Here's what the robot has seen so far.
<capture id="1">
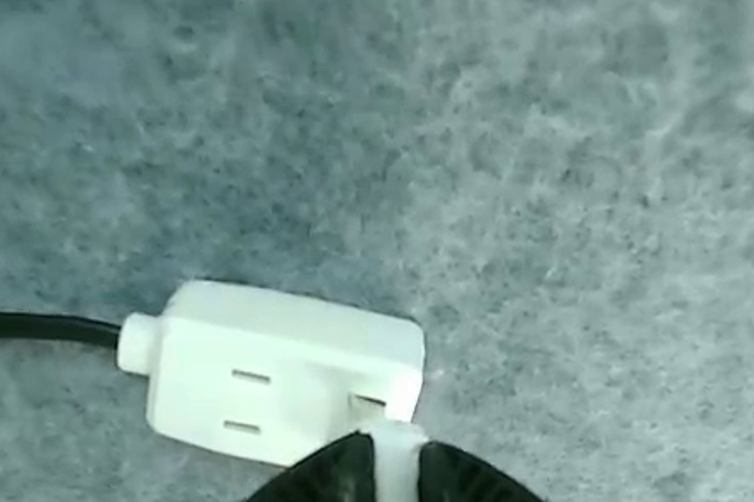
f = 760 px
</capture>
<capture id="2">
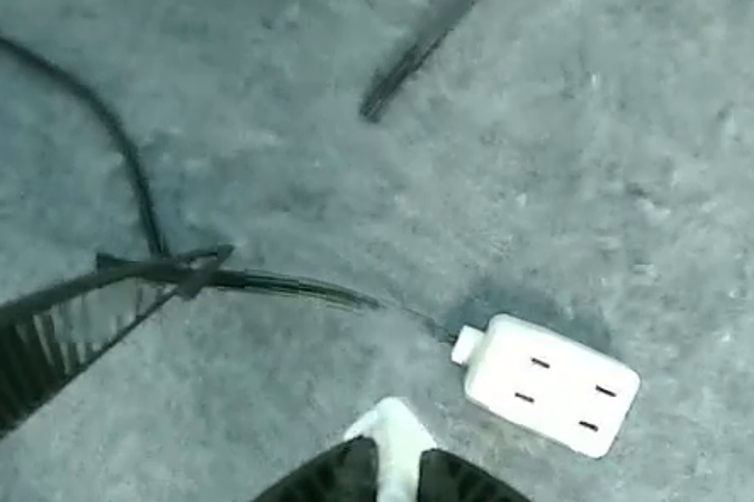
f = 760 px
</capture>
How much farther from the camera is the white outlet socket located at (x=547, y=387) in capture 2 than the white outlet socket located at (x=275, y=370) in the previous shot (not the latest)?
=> 93 millimeters
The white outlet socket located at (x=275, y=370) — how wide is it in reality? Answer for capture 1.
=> 32 millimeters
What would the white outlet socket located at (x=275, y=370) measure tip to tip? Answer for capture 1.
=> 55 millimeters
